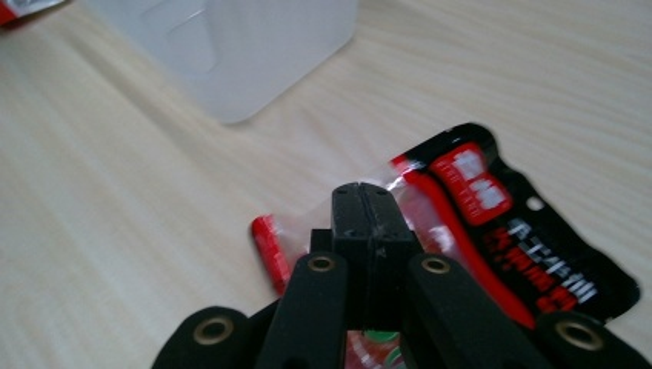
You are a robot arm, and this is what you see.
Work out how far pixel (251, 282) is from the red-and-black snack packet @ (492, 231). 4.9 in.
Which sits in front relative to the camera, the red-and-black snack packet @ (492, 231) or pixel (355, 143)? The red-and-black snack packet @ (492, 231).
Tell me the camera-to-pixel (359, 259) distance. 2.9 in.
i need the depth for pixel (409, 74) 9.2 in.
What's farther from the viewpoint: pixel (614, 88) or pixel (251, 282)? Pixel (614, 88).
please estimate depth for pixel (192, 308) 6.5 in.
